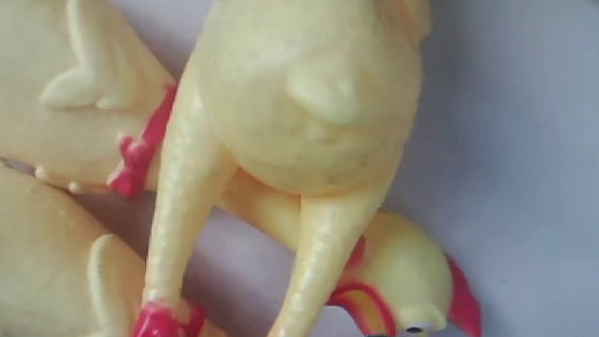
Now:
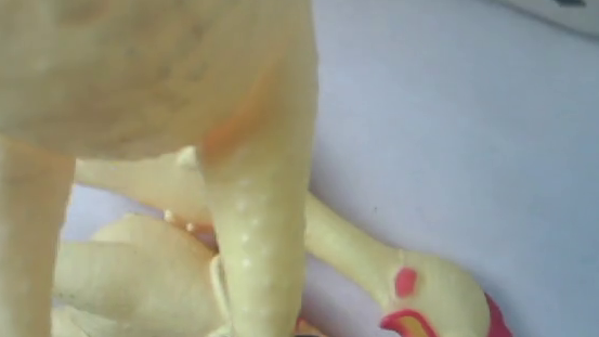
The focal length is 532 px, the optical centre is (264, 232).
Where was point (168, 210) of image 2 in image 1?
[40, 165]
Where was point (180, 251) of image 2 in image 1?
[48, 225]
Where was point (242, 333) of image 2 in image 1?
moved
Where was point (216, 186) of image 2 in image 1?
moved
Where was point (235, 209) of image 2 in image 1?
moved
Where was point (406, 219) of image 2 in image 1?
hidden
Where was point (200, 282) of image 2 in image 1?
[71, 270]
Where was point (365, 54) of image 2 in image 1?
out of view
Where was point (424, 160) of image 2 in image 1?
hidden
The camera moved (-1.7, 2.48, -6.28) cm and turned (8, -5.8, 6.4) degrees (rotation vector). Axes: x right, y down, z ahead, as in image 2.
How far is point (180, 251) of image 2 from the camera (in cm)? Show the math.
Same point in image 1: (48, 225)
Lens distortion: small
With the camera's turn undone = (48, 225) rotated by (-8, 5.8, -6.4) degrees = (111, 319)
Disparity in x = 111 - 180 = -69 px
Pixels from centre = 111 - 264 = -153 px
Depth = (focal length · move right - pixels from centre · move ahead) / disparity = (532 · (-1.7) - (-153) · (-6.28)) / (-69) = (-904.4 - 960.84) / (-69) = -1865.24 / (-69) = 27.0 cm
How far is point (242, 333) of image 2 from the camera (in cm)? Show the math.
Same point in image 1: it moved, so can't triangulate
Depth ≈ 10.8 cm
